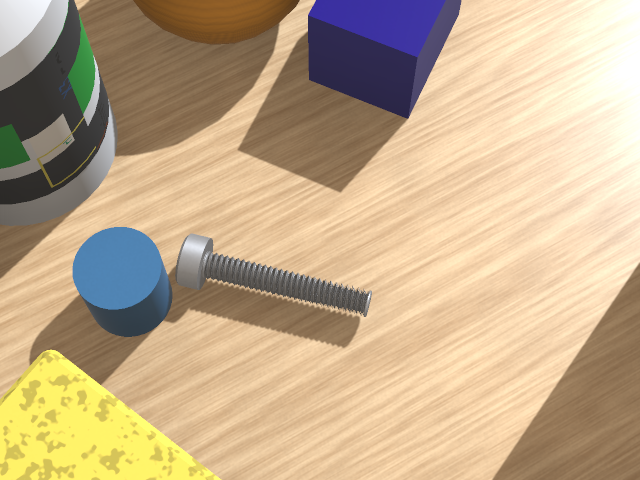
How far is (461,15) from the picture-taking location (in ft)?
1.14

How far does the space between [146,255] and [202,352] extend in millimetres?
34

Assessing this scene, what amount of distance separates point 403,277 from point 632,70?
102 millimetres

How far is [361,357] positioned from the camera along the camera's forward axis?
11.88 inches

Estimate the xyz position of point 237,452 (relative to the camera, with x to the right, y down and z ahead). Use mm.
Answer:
(-22, 58, 291)

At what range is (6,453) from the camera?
25.4 centimetres

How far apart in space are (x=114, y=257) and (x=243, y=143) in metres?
0.06

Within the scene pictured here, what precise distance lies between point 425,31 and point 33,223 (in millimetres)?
127

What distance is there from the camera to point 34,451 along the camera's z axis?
254mm

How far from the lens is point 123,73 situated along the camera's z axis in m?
0.34

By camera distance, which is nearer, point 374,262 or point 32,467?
point 32,467

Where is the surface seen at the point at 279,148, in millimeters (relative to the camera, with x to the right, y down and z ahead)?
(-12, -28, 328)

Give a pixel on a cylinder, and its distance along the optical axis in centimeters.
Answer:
(123, 281), 28.6 centimeters

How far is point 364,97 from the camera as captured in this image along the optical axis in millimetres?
332

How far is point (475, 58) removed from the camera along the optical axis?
13.41 inches

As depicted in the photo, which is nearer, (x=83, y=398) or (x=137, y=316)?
(x=83, y=398)

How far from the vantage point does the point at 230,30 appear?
31.4 cm
